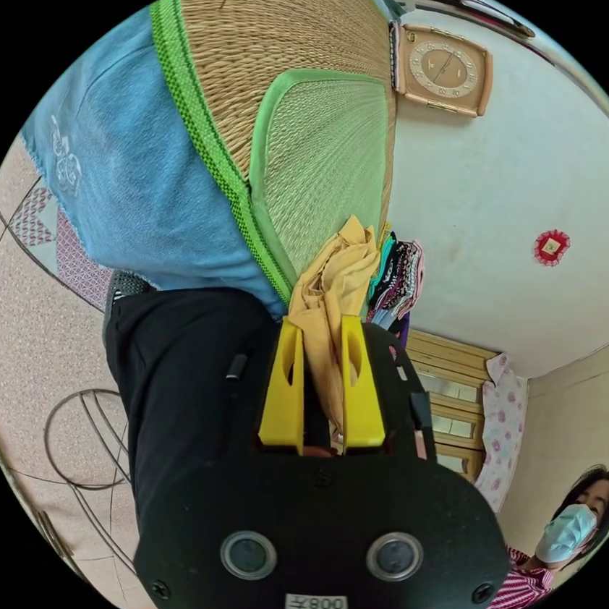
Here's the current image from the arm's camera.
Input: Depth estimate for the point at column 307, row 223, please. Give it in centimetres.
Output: 26.6 centimetres
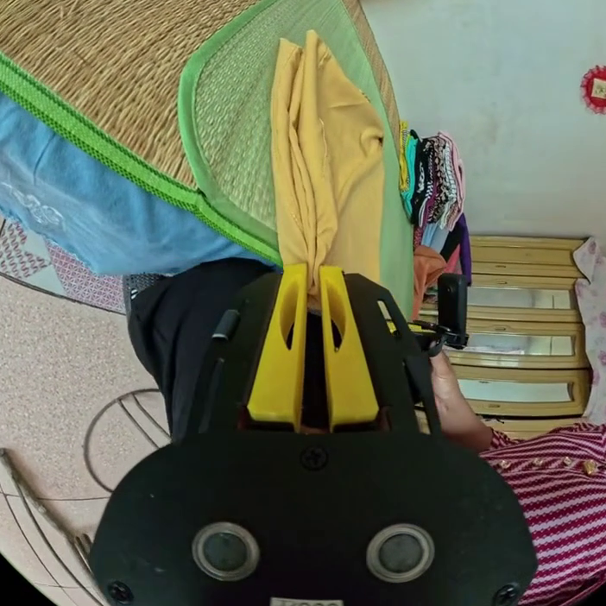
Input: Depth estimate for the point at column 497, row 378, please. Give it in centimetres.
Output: 188.9 centimetres
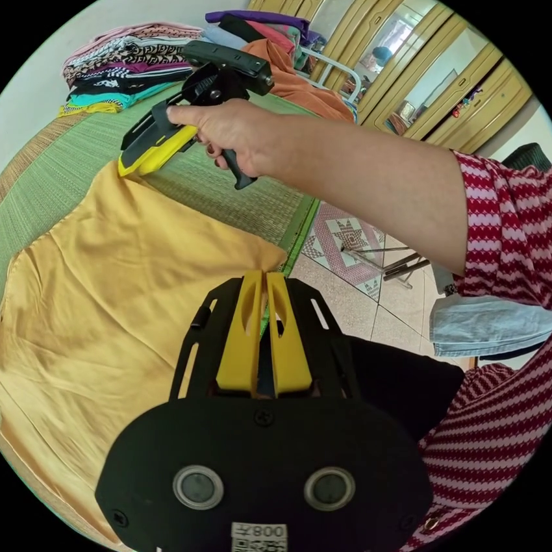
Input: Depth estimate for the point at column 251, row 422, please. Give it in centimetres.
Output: 4.4 centimetres
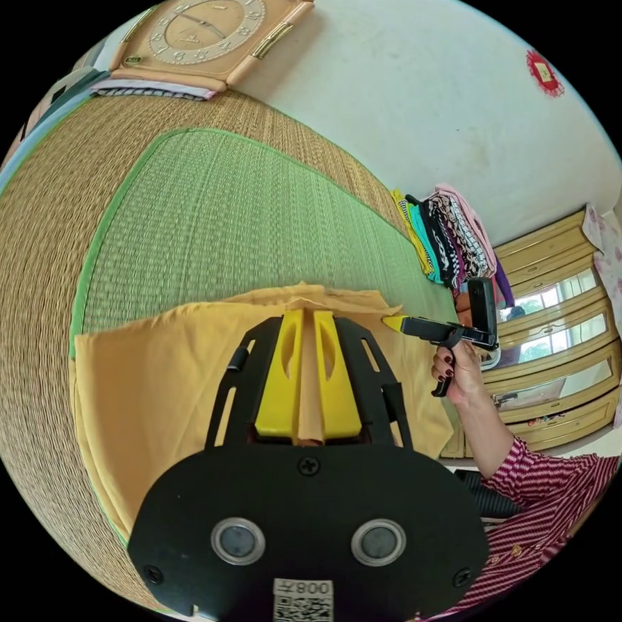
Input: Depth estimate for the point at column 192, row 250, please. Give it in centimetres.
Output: 23.6 centimetres
